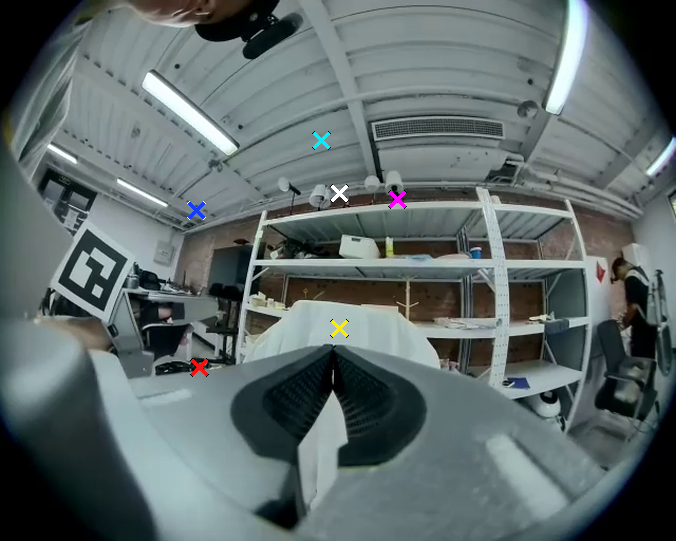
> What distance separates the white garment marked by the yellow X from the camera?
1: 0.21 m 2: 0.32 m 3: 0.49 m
2: 0.32 m
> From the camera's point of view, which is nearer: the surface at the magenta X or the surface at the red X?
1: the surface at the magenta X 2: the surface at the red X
1: the surface at the magenta X
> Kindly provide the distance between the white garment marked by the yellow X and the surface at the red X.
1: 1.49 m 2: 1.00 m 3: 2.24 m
3: 2.24 m
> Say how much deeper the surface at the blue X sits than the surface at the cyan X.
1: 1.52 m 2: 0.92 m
1: 1.52 m
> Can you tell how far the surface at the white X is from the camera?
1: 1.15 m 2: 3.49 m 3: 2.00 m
3: 2.00 m
